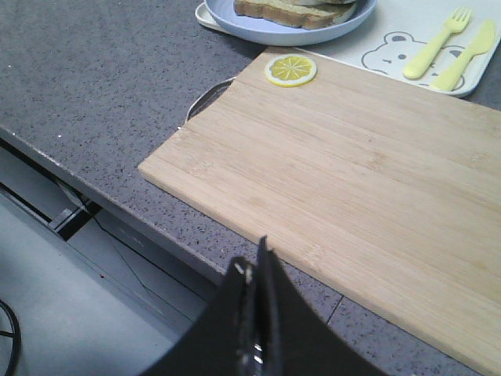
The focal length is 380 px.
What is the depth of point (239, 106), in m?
0.408
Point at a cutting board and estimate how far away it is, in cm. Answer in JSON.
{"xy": [365, 172], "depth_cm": 33.9}
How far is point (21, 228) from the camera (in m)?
1.267
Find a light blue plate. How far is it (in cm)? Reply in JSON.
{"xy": [300, 35], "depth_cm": 44.5}
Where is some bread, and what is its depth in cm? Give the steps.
Location: (321, 16)
Opposite edges: (236, 11), (348, 17)
Size in the image = sqrt((348 - 236)^2 + (17 - 11)^2) = 112 px
Real size ≈ 14.8 cm
Distance = focal length * real size / size in the image = 380 * 14.8 / 112 = 50.2 cm
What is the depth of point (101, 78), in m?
0.487
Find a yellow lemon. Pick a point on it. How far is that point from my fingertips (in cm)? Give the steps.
Where the fingertips would meet: at (257, 284), depth ≈ 11.7 cm
Yellow lemon: at (291, 70), depth ≈ 43.5 cm
Forward = object depth - fingertip depth = 43.5 - 11.7 = 31.8 cm
Right of the fingertips ≈ 4.6 cm
Down from the fingertips ≈ -15.4 cm
Straight-line distance = sqrt(forward^2 + right^2 + down^2) = sqrt(31.8^2 + 4.6^2 + (-15.4)^2) = 35.6 cm
